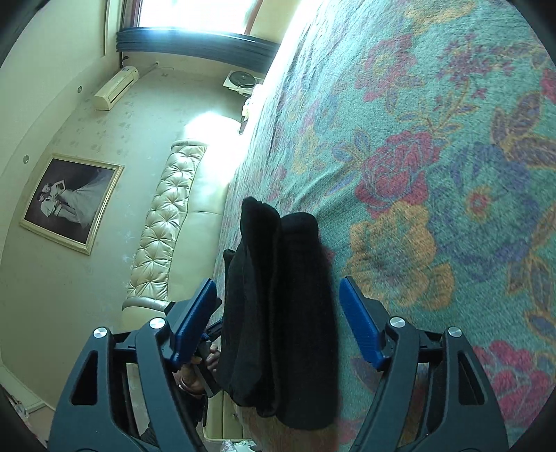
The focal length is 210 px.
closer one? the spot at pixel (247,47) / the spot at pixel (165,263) the spot at pixel (165,263)
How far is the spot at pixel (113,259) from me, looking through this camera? 127 cm
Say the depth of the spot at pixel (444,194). 8 cm
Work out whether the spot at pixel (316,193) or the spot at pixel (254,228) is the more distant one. the spot at pixel (316,193)
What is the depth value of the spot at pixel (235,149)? 159 cm
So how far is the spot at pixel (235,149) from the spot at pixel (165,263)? 99 cm
